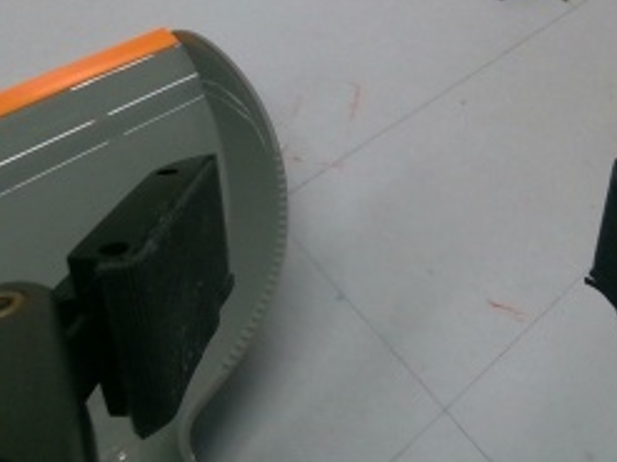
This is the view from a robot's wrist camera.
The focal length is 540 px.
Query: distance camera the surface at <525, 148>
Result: approximately 0.210m
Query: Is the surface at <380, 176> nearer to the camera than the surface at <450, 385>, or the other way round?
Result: the surface at <450, 385>
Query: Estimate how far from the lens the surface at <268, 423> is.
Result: approximately 0.163m
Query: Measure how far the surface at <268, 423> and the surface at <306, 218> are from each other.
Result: approximately 0.071m
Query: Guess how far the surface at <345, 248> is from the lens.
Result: approximately 0.191m
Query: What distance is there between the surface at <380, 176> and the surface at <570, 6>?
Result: approximately 0.141m
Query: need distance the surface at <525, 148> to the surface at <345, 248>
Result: approximately 0.086m
